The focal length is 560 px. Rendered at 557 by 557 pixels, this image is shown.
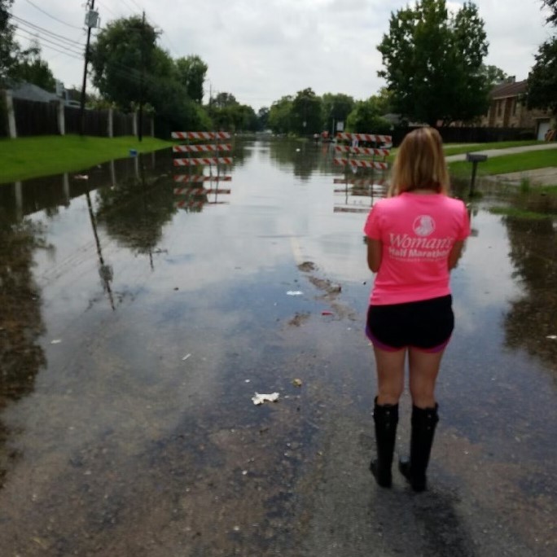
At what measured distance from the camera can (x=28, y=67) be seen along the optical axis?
86.7ft

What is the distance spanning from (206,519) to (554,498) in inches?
74.7

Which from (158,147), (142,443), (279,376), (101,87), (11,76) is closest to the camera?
(142,443)

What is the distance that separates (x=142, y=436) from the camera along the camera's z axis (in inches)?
142

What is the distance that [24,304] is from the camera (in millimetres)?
6082

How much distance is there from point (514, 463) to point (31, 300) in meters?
5.09

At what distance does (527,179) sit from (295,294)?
557 inches

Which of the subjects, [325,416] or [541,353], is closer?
[325,416]

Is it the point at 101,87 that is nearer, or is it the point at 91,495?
the point at 91,495

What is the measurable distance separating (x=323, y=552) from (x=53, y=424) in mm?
2030

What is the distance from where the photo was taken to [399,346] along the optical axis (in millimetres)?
3023

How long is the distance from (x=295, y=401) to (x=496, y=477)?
56.3 inches

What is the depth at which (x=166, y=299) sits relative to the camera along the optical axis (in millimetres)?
6379

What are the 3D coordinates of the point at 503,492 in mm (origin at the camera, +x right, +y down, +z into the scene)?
(1254, 1190, 3137)

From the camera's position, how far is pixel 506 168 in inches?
981

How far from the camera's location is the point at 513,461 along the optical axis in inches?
135

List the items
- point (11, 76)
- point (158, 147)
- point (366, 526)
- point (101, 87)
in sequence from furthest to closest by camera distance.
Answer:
point (101, 87)
point (158, 147)
point (11, 76)
point (366, 526)

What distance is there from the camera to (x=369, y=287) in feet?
22.9

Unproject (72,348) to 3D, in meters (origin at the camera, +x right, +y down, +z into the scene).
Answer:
(-1.80, 0.62, 4.95)

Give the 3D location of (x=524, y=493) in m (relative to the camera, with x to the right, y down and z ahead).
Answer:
(1.37, 1.19, 3.13)

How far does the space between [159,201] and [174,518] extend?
12.2m

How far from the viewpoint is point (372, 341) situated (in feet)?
10.1

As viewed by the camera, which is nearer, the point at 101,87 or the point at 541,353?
the point at 541,353
